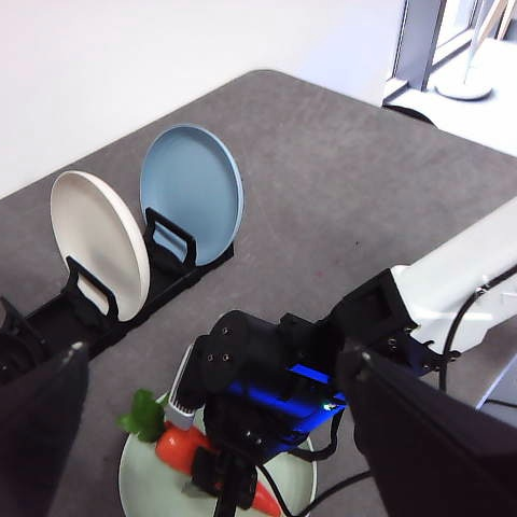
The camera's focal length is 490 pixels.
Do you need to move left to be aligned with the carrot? Yes
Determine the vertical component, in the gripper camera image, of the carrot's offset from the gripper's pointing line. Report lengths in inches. Down: 9.4 in
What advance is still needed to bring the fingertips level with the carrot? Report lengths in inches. Approximately 9.5 in
